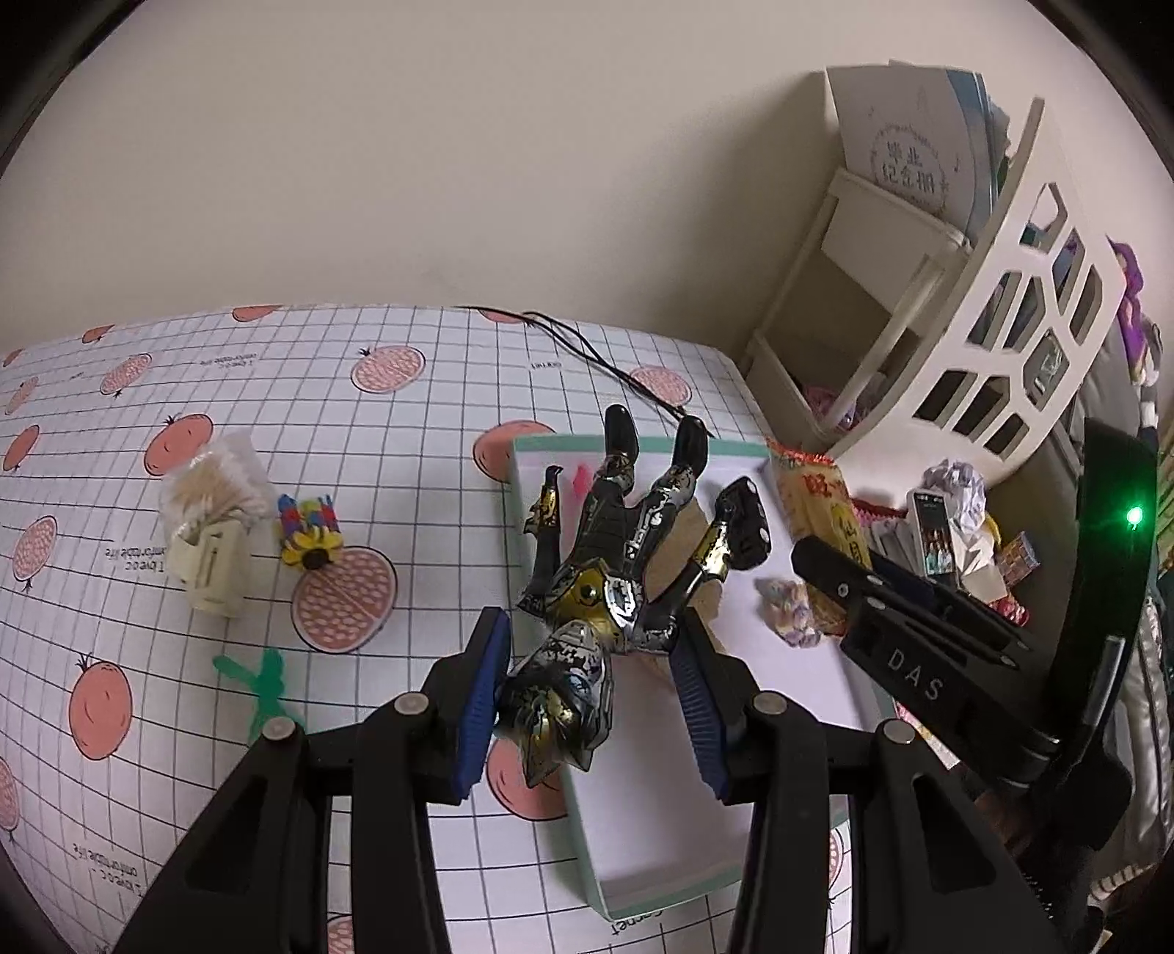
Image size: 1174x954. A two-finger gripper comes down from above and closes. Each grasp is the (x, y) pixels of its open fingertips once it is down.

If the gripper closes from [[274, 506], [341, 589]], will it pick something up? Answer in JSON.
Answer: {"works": true}

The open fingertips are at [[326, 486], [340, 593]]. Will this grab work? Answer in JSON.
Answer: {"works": true}

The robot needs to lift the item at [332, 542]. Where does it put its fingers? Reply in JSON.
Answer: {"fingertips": [[270, 554], [357, 528]]}

